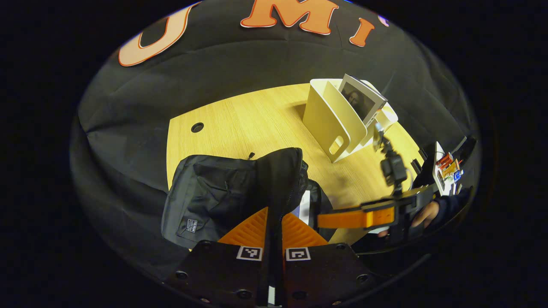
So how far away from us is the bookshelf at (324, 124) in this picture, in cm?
Somewhere near 38 centimeters.

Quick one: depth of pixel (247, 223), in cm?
11 centimeters from the camera.

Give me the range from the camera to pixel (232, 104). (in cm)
The camera is 55 centimeters from pixel (232, 104).

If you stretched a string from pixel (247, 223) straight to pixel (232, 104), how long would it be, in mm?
Roughly 585 millimeters in a straight line.

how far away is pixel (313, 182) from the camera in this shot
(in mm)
Looks like 333 millimeters.

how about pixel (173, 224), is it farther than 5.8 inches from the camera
Yep

